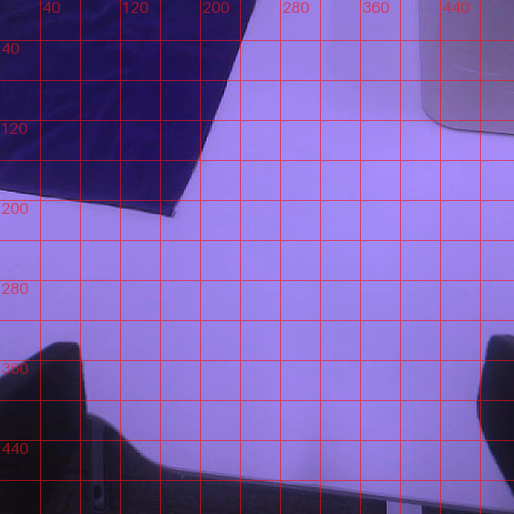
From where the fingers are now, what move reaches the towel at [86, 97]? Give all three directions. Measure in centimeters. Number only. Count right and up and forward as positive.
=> [-16.4, 1.8, 39.5]
